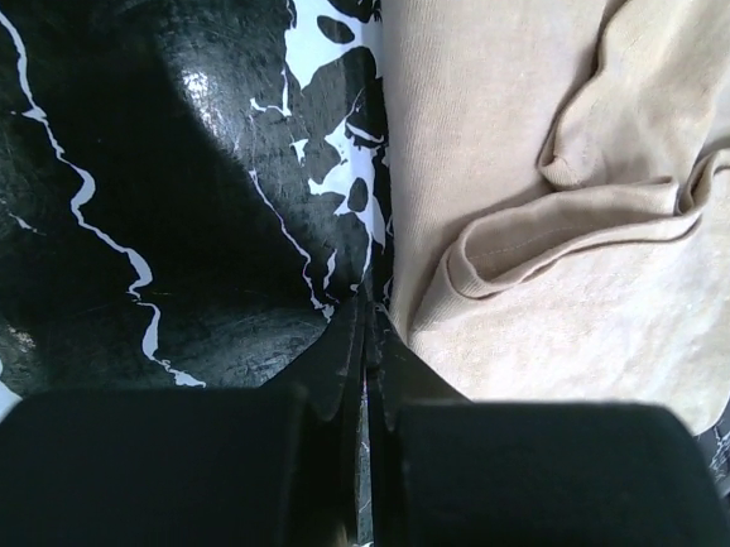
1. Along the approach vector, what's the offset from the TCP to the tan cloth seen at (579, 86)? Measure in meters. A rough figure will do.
0.05
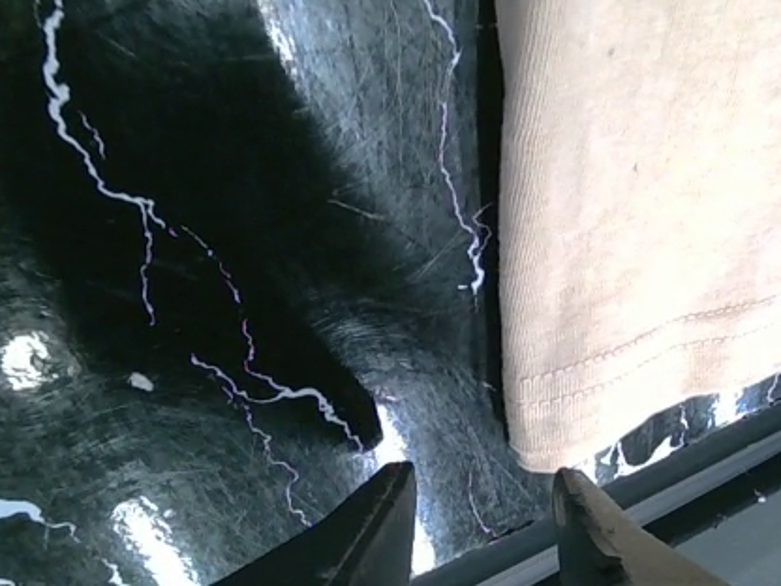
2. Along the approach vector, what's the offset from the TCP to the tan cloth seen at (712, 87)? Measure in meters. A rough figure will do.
0.05
